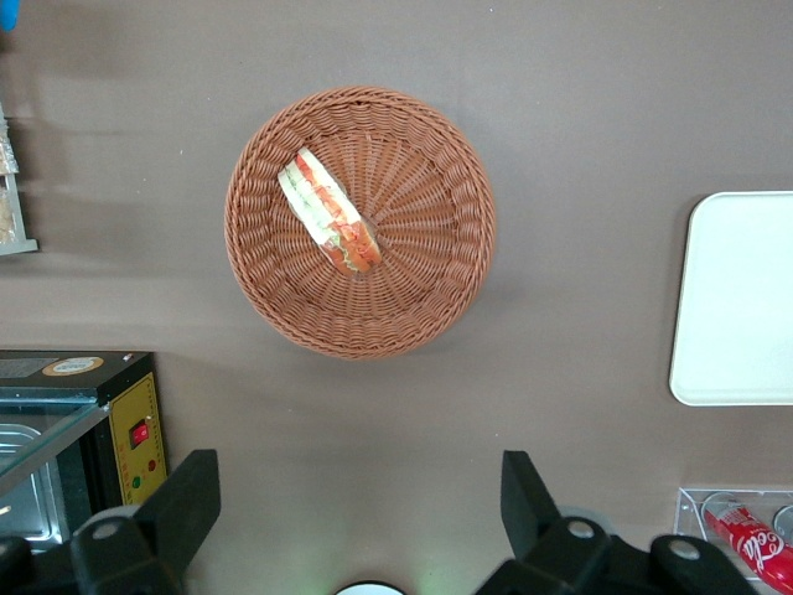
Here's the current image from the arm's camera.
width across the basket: 29.1 centimetres.
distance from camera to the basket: 56.9 centimetres.
